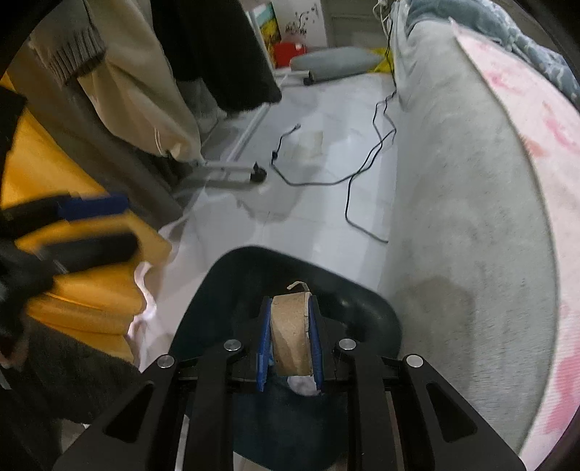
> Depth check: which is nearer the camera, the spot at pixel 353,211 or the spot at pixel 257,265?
I'd say the spot at pixel 257,265.
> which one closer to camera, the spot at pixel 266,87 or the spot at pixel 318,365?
That's the spot at pixel 318,365.
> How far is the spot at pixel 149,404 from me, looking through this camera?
Roughly 0.042 m from the viewpoint.
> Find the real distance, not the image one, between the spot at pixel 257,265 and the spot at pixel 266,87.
Estimated: 0.313 m.
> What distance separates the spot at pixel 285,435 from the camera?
Looks like 0.328 m.
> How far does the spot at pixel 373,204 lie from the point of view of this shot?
The depth is 0.551 m.
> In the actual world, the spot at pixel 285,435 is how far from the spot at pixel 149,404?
Approximately 0.445 m.
